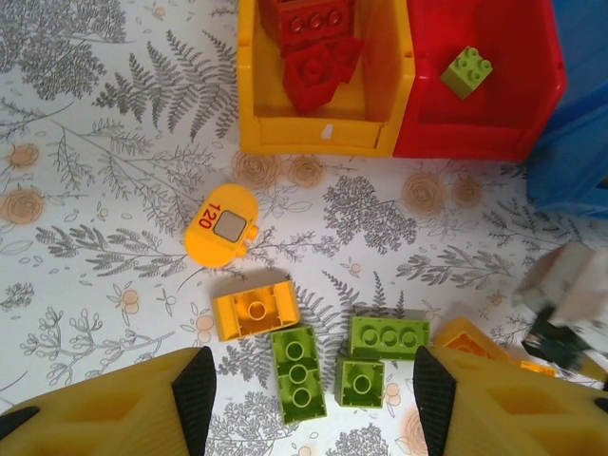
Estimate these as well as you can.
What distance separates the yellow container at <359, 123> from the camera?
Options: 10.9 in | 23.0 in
10.9 in
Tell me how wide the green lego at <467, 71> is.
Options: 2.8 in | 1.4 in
1.4 in
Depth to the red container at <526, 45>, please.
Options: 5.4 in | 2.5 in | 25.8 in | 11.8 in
11.8 in
